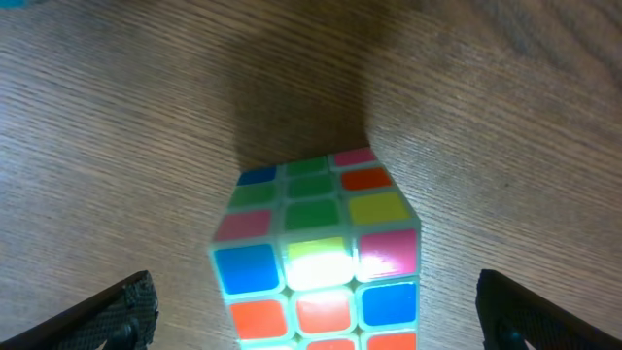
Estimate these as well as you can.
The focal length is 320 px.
[INFO] gripper-frame up/down to the pastel multicoloured puzzle cube: Up 0.7 inches
